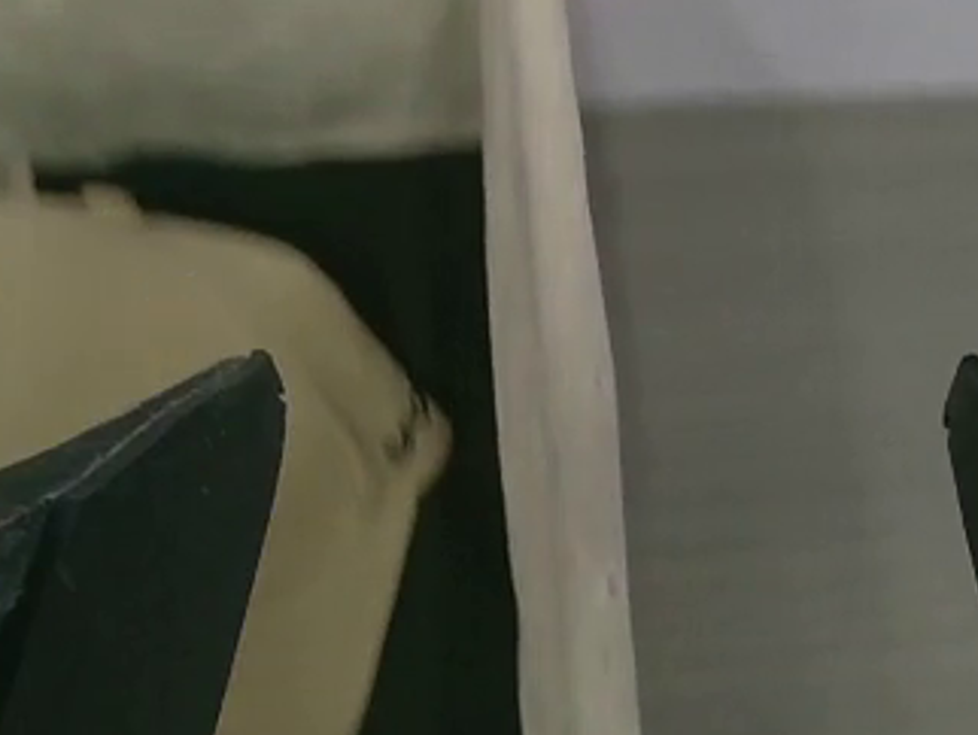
### To extend this photo's scene beyond the cap at column 89, row 344, continuing away from the gripper, should I add canvas on the right or left edge?
left

### Suppose the cap at column 89, row 344 moved straight down the image without any sideways drift. Would it end up in the left half of the frame?
yes

